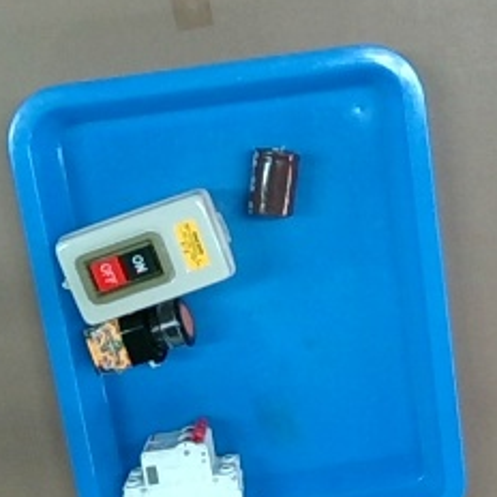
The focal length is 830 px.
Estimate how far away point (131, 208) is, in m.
0.556
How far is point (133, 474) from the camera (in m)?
0.571
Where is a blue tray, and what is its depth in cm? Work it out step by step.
Position in the image: (318, 369)
Edge pixels: (47, 336), (442, 283)
Span in the image = sqrt((442 - 47)^2 + (336 - 283)^2) = 399 px
Physical span: about 26.0 cm
Distance = focal length * physical span / span in the image = 830 * 26.0 / 399 = 54.1 cm
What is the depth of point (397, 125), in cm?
53.9
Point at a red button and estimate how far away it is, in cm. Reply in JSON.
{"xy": [108, 273], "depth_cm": 51.0}
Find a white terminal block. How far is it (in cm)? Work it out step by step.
Position in the image: (183, 487)
Edge pixels: (123, 491), (240, 473)
Span in the image = sqrt((240 - 123)^2 + (491 - 473)^2) = 118 px
Physical span: about 7.9 cm
Distance = focal length * physical span / span in the image = 830 * 7.9 / 118 = 55.6 cm
